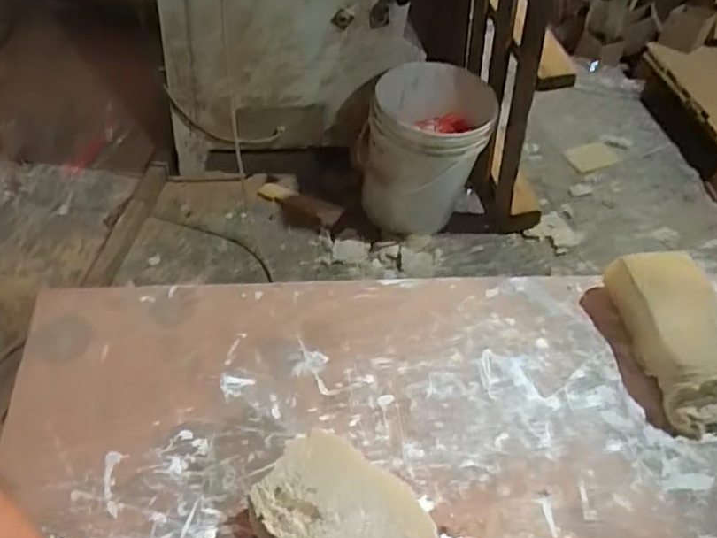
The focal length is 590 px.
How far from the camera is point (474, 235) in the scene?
5.719 ft

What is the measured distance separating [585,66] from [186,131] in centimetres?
148.8

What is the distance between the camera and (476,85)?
162.9cm

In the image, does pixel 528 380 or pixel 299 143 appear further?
pixel 299 143

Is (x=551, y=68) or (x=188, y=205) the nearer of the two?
(x=551, y=68)

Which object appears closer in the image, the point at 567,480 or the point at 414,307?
the point at 567,480

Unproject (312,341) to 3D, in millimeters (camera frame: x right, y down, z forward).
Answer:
(-50, 74, 596)

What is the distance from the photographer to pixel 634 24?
236.2cm

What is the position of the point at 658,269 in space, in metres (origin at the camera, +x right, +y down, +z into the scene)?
(0.297, 0.002, 0.660)

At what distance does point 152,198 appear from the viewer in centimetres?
167.7

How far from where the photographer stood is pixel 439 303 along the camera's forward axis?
2.116 feet

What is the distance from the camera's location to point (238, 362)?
56.7cm

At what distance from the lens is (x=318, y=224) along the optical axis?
170.6 cm

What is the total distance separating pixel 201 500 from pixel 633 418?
0.41m

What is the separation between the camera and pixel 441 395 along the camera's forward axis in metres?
0.58

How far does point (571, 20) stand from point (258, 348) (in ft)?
7.67

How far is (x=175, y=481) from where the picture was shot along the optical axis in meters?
0.48

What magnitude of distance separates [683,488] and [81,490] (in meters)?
0.52

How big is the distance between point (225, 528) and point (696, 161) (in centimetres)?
199.6

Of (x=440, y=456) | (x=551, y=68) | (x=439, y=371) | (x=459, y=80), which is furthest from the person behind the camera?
(x=459, y=80)

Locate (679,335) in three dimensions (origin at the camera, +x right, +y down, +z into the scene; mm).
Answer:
(296, 65, 614)

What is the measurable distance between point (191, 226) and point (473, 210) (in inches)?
33.00

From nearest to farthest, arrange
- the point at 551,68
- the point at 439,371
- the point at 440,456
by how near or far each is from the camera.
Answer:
the point at 440,456 < the point at 439,371 < the point at 551,68
